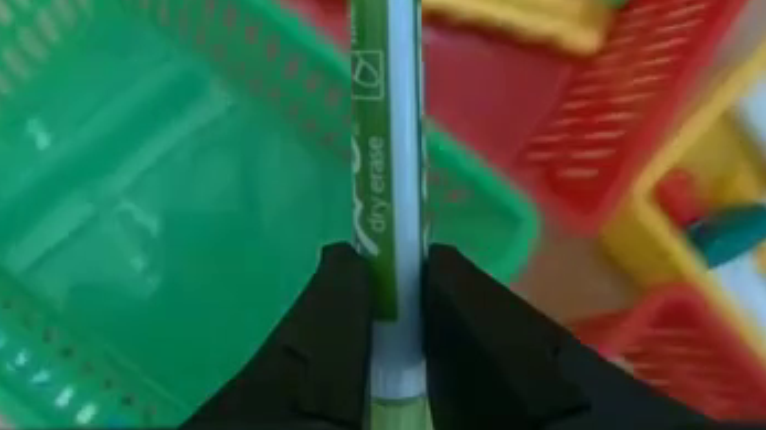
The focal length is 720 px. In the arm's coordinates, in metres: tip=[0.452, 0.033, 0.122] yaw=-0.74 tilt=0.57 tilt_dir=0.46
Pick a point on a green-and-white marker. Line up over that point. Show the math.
Green-and-white marker: at (380, 76)
Going straight down, the gripper lands at: (275, 276)
Gap right in the image ≈ -0.008 m (as if seen from straight overhead; perspective puts the point's pixel right of the landing spot)
Gap up in the image ≈ 0.025 m
Image right, in the arm's axes = (cos(yaw), sin(yaw)) = (cos(-0.74), sin(-0.74)) = (0.738, -0.674)
Image up, in the arm's axes = (-sin(yaw), cos(yaw)) = (0.674, 0.738)
Move = gap right * image right + gap up * image up = -0.008 * (0.738, -0.674) + 0.025 * (0.674, 0.738) = (0.011, 0.024) m
Goal = tip + move = (0.452, 0.033) + (0.011, 0.024) = (0.463, 0.057) m
Distance to move = sqrt(0.011^2 + 0.024^2) = 0.026 m
Lined up already (within 0.02 m)? 0.026 >= 0.02, so no
